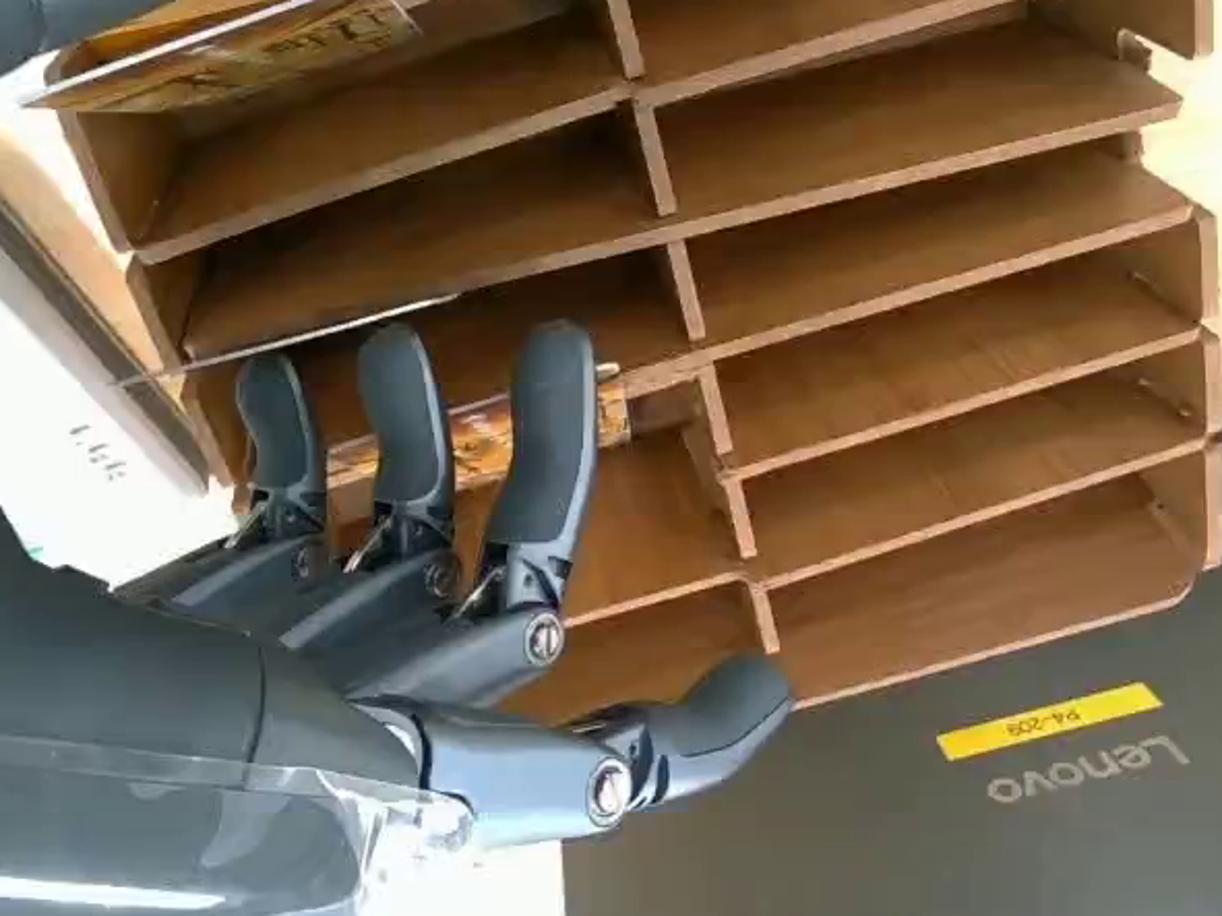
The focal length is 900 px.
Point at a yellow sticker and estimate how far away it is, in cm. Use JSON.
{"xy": [1109, 706], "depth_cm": 31.4}
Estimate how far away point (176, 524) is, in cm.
31.9
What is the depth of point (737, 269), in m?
0.20
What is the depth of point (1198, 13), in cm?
16.1
